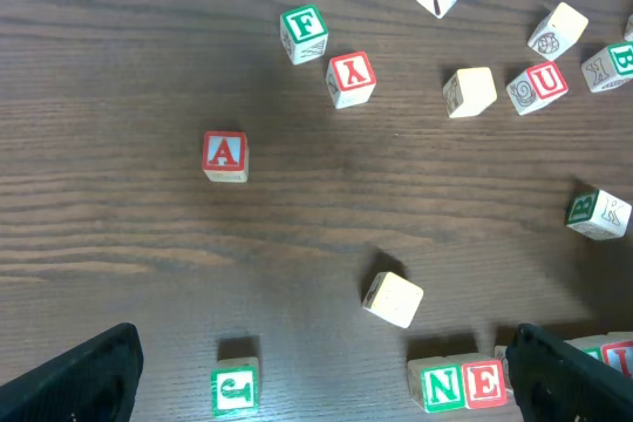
I want to add a text label beside the pale block near column 471, row 95 on its side facing the gripper. Should it go to the right or left of the pale block near column 471, row 95? left
Would the test x < width / 2 evaluate to true for the pale block near column 471, row 95? no
